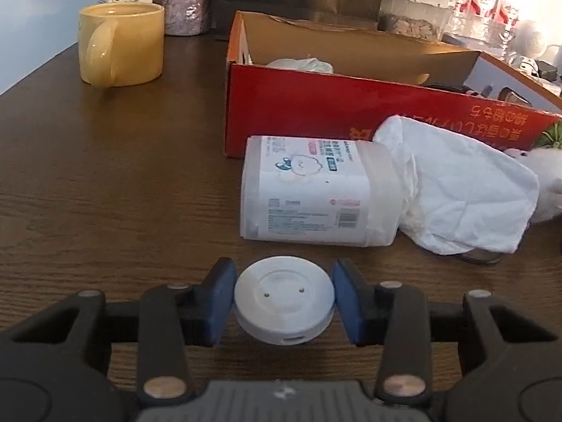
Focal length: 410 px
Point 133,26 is 0.064 m above the table.
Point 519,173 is 0.049 m above the table.
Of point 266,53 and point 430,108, point 266,53 is lower.
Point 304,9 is 0.061 m above the table.
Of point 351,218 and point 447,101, point 351,218 is lower.
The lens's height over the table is 0.148 m.
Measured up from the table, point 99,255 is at 0.000 m.
